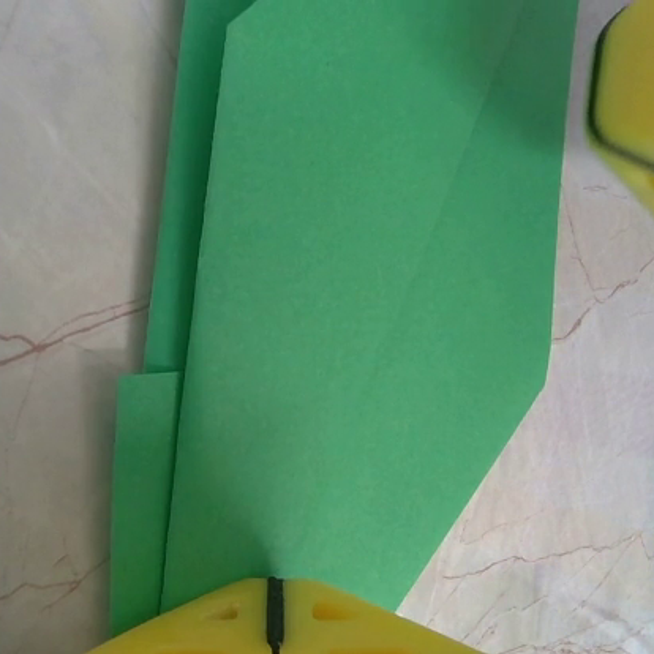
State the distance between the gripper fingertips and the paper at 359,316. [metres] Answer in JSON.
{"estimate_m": 0.047}
